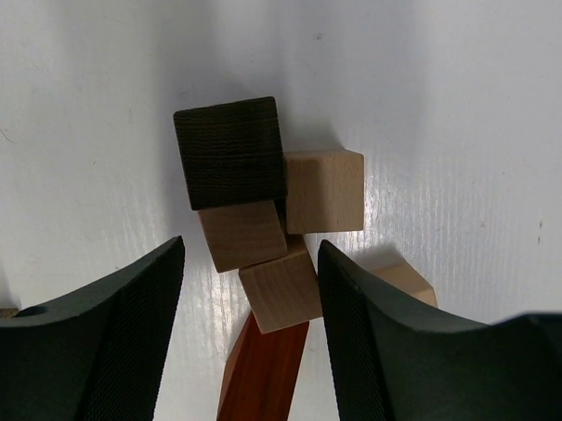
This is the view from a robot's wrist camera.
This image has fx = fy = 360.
Is pulling the tan cube at (325, 191) to the right in the photo a way to move it away from the dark brown cube at (231, 154)?
yes

If the tan cube at (325, 191) were pushed toward the right edge of the photo, would it get horizontally farther from the dark brown cube at (231, 154)?
yes

If y grows downward from the top of the photo, does the dark brown cube at (231, 154) have a smaller y than the reddish-brown wedge?
yes

Turn the image a quarter turn counterclockwise. Which of the reddish-brown wedge or the dark brown cube at (231, 154) would then be further right?
the reddish-brown wedge

With depth measured from the camera, does `depth(the reddish-brown wedge) < depth(the dark brown cube at (231, 154))` hold?
no

